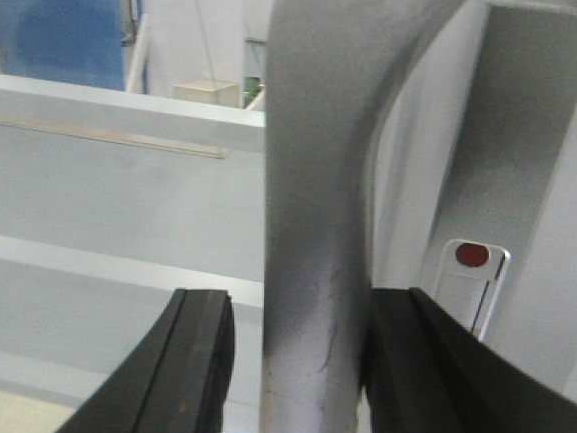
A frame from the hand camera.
**Estimate the camera's range to pixel [191, 293]. In inches, please. Digits only.**
4.1

**If I'm looking through this camera, how far away is pixel [502, 388], in inches? Digits only.**
2.8

**pixel [343, 60] further from lens than pixel [361, 246]**
no

